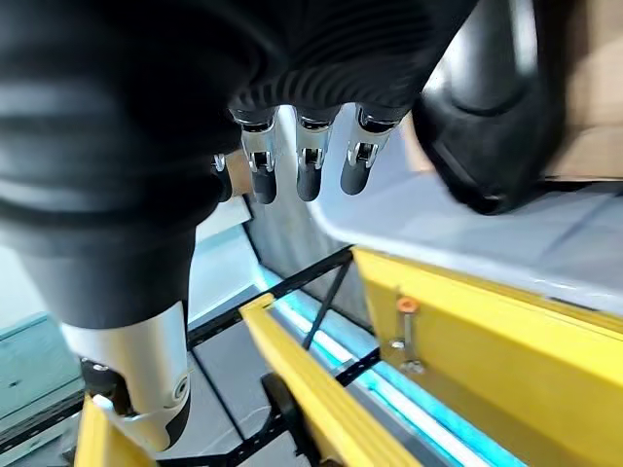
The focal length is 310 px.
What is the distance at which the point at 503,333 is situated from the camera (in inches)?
20.37

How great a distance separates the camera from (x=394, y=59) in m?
0.07

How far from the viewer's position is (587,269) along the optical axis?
0.21 meters

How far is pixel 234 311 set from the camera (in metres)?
0.79

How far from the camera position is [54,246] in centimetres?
5.1

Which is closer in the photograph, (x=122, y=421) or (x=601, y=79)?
(x=122, y=421)

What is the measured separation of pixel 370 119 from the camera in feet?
0.38

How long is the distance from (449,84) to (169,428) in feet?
1.16

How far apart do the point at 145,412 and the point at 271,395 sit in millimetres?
680

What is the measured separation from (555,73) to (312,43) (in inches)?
10.07

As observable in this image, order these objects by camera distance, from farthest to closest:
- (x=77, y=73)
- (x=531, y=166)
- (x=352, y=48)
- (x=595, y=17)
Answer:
(x=531, y=166) > (x=595, y=17) > (x=352, y=48) > (x=77, y=73)

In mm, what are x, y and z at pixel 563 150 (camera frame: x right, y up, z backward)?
(206, 76, -238)

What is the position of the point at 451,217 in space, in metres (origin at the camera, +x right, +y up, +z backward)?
(0.164, 0.033, -0.327)

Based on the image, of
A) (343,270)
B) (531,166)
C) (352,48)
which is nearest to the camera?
(352,48)

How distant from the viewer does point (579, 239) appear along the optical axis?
229 mm

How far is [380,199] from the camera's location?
423 millimetres

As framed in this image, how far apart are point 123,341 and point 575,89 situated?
304mm

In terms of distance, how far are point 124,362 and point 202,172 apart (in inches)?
1.75

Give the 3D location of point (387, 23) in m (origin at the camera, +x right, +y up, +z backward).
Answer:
(0.018, 0.045, -0.061)

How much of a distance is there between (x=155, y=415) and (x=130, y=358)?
0.02m

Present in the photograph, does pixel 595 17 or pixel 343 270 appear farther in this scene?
pixel 343 270

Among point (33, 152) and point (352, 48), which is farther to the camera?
point (352, 48)

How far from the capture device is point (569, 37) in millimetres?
203
